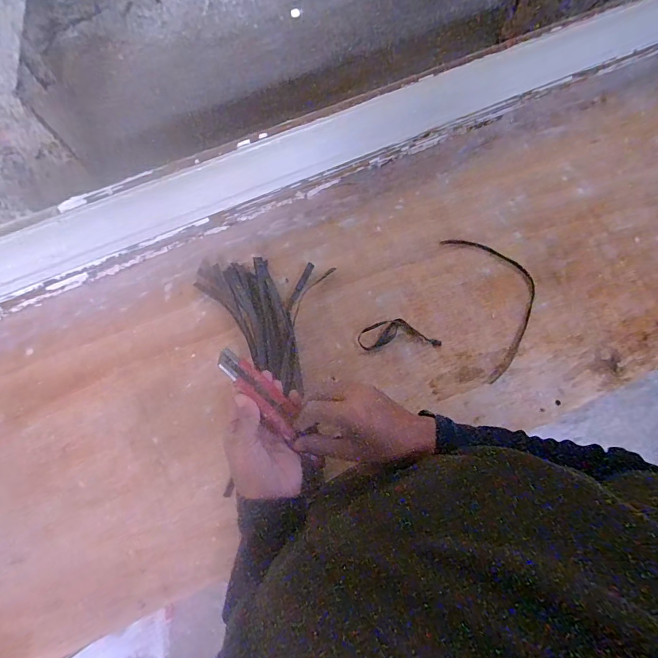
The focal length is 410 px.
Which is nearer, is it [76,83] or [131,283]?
[131,283]

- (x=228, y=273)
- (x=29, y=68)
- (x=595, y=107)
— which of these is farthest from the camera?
(x=29, y=68)

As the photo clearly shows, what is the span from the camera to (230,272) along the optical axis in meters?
0.62

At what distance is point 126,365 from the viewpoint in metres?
0.58

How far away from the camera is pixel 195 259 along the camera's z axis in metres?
0.64

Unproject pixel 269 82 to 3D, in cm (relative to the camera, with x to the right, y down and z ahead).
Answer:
(-27.8, -114.8, 192.2)

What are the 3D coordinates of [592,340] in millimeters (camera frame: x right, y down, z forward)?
(381, 16, 587)

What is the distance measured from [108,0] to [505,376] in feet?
8.03

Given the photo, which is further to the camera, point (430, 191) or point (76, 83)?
point (76, 83)

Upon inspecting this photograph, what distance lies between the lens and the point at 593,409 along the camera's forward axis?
132.0 centimetres

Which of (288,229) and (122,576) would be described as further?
(288,229)

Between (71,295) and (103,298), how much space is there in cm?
5.0

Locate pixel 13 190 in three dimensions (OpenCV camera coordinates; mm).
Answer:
(-1225, -541, 1619)

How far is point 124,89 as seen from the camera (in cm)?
187.1

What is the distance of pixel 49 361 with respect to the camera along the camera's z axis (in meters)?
0.59

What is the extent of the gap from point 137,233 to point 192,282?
0.332ft

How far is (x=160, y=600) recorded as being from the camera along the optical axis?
0.50 meters

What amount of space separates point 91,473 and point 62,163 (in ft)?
4.54

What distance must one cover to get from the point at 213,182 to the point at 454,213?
0.38 m

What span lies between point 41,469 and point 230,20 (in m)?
2.25

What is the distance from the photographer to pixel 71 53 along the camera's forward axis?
1.85 meters

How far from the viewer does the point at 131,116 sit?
72.93 inches

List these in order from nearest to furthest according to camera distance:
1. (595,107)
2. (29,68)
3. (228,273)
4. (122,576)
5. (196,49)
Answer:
(122,576), (228,273), (595,107), (29,68), (196,49)
